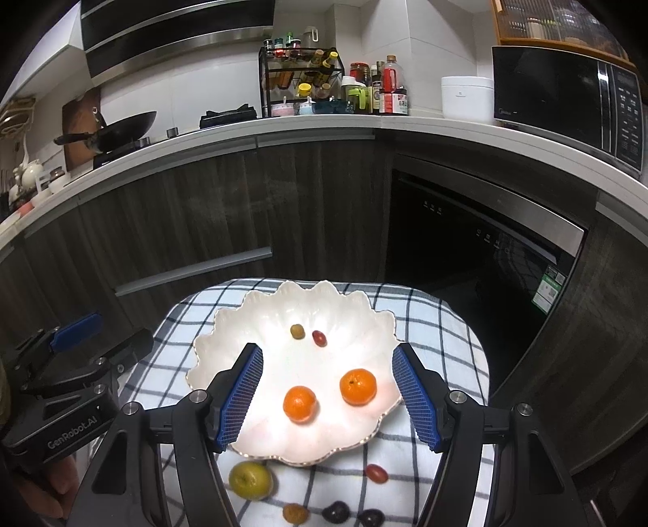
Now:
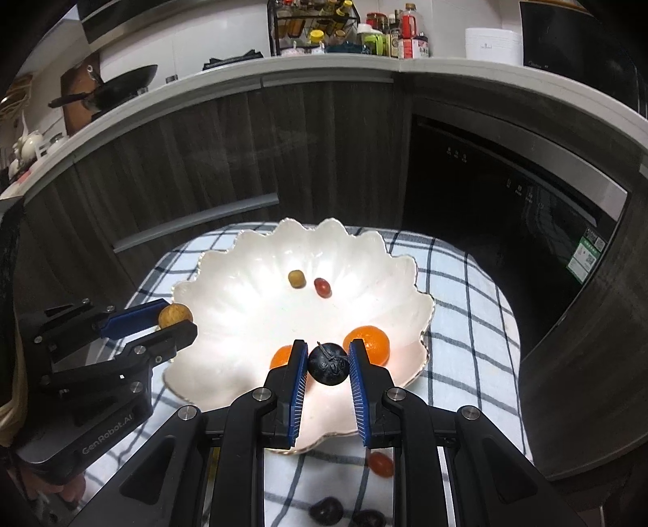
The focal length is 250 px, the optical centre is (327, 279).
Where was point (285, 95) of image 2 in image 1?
[277, 154]
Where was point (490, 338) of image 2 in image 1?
[461, 371]
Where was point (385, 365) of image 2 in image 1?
[372, 399]
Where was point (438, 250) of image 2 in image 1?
[415, 300]
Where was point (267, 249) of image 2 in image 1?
[271, 307]
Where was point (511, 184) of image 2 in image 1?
[481, 233]
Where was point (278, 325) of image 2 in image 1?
[284, 371]
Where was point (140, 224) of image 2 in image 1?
[142, 271]
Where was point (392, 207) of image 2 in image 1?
[375, 254]
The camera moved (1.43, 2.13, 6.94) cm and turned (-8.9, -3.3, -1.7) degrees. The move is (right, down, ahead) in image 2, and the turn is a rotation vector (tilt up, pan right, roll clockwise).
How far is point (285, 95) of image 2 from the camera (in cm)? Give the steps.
In image 1: (277, 154)
Lens distortion: too large to triangulate
Depth ≈ 49.0 cm
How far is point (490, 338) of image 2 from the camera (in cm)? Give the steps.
In image 1: (461, 371)
Lens distortion: too large to triangulate
Depth ≈ 25.2 cm
